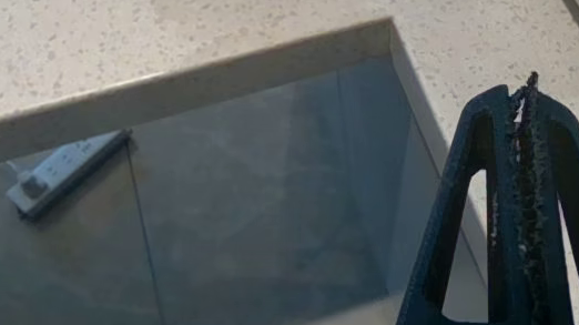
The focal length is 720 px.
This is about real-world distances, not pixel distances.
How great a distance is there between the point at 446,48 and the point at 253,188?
2.983ft

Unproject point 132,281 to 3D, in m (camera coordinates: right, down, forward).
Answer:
(-0.243, 0.190, 1.224)

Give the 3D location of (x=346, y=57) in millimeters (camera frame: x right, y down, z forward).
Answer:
(34, -61, 412)

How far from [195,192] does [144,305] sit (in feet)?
0.667

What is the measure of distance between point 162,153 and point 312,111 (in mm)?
270

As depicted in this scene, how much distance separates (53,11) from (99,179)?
3.018 ft

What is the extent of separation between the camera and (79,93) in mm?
393

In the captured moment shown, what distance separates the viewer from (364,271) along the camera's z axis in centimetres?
119.6

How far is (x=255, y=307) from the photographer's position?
1187 millimetres

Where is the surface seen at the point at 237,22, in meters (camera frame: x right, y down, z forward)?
(-0.026, -0.077, 0.403)

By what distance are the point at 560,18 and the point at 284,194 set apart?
904 millimetres

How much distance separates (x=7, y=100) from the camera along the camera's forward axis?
395 millimetres

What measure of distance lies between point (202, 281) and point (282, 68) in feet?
2.782

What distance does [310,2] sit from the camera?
40.4 cm

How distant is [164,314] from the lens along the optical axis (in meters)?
1.195

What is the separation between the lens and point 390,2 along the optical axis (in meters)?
0.398

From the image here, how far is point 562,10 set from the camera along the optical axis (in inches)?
15.08

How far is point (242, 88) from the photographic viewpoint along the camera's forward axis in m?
0.416
